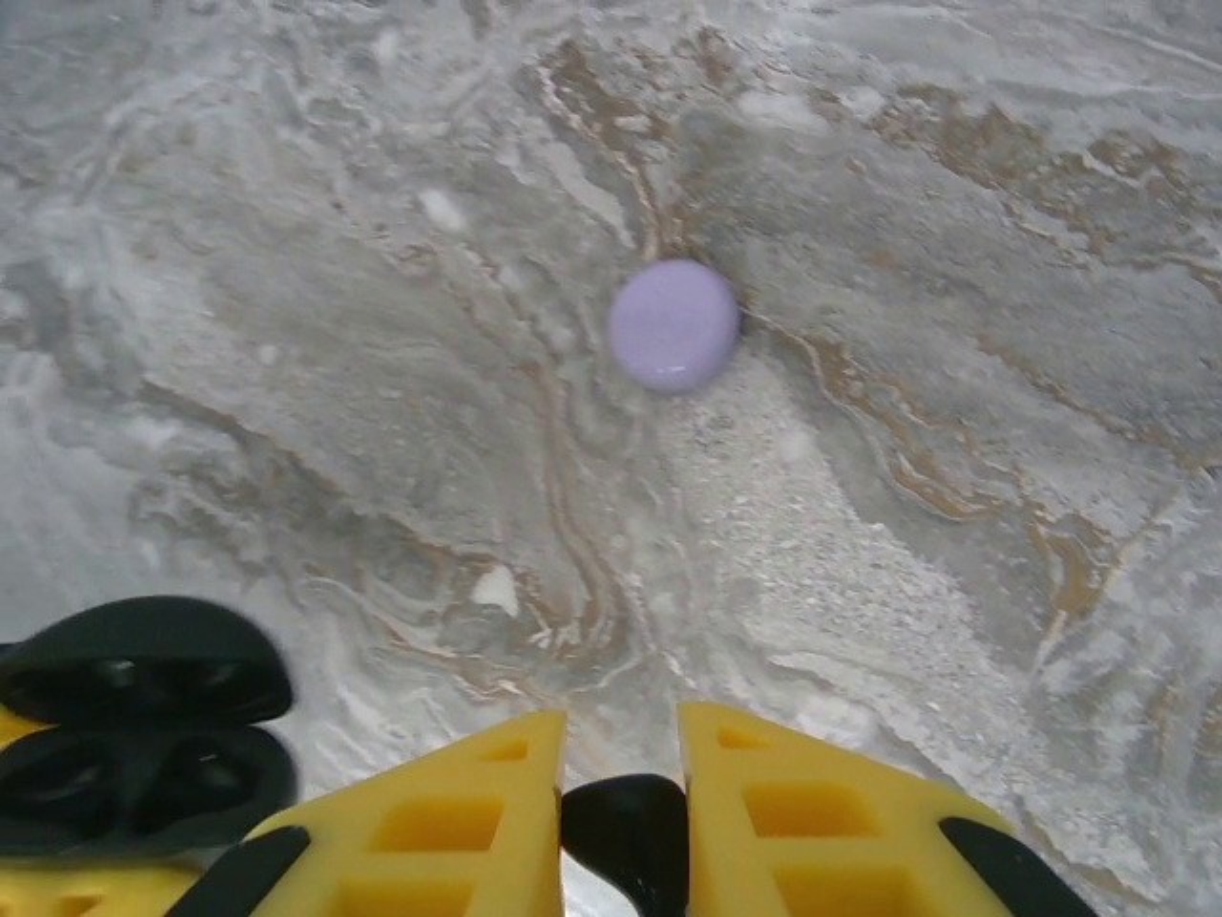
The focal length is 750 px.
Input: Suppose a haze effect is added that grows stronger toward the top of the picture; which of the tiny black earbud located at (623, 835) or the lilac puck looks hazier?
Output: the lilac puck
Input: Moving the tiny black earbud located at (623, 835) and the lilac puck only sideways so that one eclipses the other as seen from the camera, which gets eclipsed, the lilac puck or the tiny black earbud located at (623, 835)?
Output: the lilac puck
